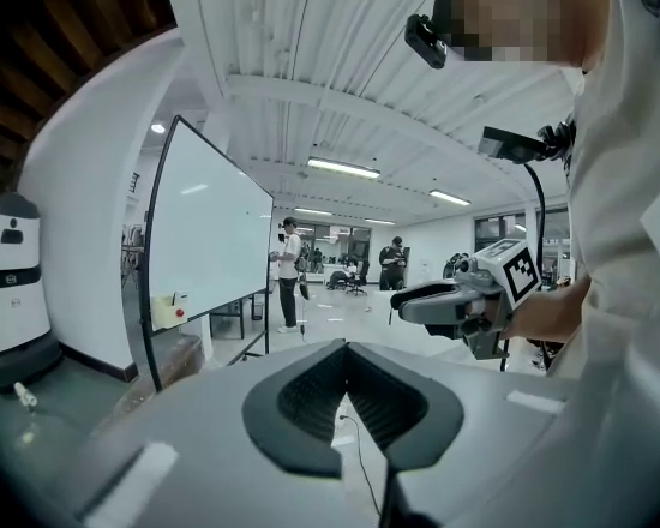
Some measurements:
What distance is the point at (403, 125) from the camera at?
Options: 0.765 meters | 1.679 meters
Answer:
1.679 meters
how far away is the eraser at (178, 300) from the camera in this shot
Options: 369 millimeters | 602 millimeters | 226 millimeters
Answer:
602 millimeters
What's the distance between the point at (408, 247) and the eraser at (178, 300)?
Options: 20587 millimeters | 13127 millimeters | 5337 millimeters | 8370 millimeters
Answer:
5337 millimeters
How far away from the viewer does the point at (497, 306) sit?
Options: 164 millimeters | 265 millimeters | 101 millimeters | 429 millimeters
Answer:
164 millimeters
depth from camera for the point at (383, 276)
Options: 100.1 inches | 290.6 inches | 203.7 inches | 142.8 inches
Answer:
142.8 inches
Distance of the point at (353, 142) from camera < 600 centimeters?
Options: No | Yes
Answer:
Yes
